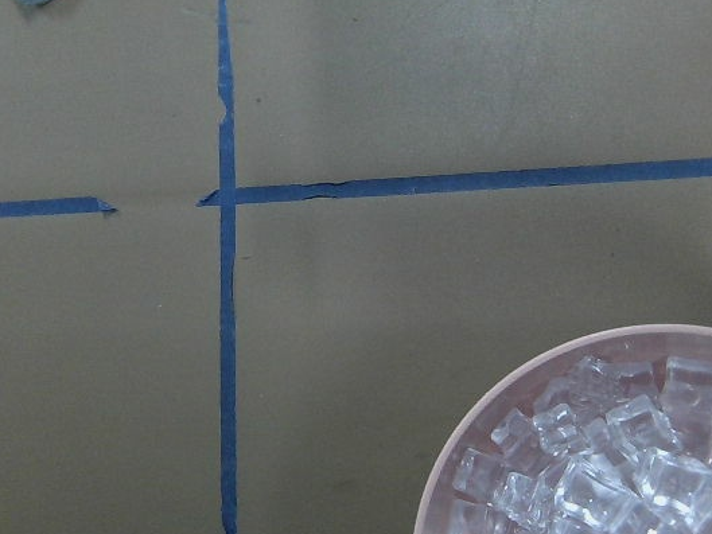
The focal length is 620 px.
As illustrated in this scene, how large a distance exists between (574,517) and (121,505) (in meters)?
0.267

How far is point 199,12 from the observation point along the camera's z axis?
39.6cm

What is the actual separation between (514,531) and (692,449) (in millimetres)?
90

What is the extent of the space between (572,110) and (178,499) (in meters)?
0.324

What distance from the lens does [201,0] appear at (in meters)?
0.397

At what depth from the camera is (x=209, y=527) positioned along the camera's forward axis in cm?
37.1

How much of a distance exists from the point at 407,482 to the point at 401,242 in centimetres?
13.7

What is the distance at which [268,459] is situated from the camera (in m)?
0.367

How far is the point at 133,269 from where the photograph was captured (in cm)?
39.3

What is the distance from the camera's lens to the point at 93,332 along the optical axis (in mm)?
395

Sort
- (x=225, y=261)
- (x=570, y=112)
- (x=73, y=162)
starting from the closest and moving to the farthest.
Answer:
1. (x=570, y=112)
2. (x=225, y=261)
3. (x=73, y=162)

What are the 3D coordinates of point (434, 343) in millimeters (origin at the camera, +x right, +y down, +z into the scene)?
(45, 44, 353)

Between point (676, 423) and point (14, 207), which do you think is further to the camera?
point (14, 207)

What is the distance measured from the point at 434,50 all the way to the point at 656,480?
0.257 meters

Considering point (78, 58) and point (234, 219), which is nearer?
point (234, 219)

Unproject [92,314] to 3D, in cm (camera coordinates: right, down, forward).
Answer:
(-16.5, 3.0, 39.6)

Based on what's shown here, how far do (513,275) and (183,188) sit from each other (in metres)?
0.206

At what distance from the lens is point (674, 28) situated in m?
0.340

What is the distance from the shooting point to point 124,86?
1.320ft

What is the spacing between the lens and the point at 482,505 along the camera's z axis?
0.292 m

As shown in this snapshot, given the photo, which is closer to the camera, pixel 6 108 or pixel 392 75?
pixel 392 75

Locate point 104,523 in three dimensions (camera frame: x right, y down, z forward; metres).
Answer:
(-0.155, 0.158, 0.384)

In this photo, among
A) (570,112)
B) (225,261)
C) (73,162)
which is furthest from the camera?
(73,162)
